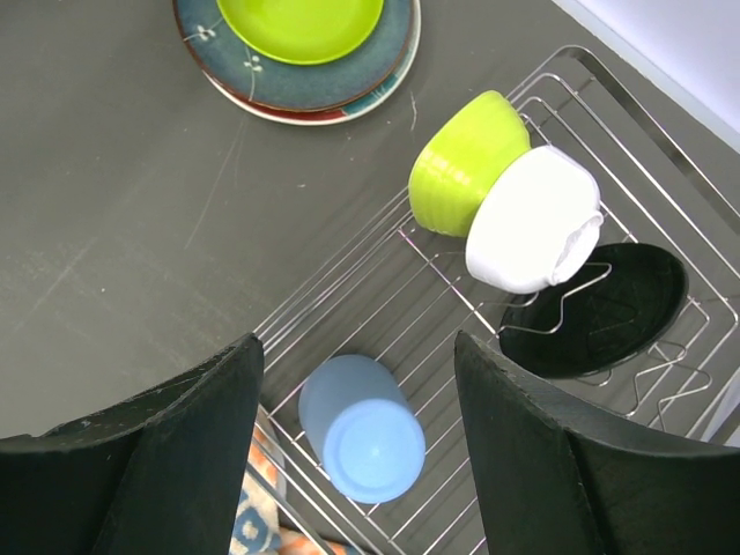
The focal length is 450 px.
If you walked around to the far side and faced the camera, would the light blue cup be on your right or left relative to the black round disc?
right
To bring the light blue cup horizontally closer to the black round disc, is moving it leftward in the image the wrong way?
yes
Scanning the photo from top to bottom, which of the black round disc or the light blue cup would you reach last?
the light blue cup
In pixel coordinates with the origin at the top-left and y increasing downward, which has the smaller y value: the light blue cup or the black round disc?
the black round disc
